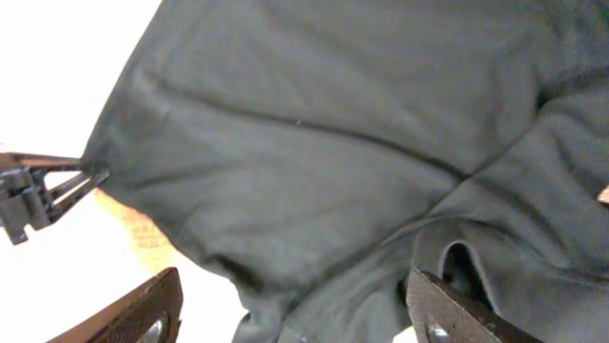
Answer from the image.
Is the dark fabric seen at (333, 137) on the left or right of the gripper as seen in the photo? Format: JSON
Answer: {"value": "right"}
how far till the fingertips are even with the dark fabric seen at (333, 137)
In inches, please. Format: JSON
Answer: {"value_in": 8.0}
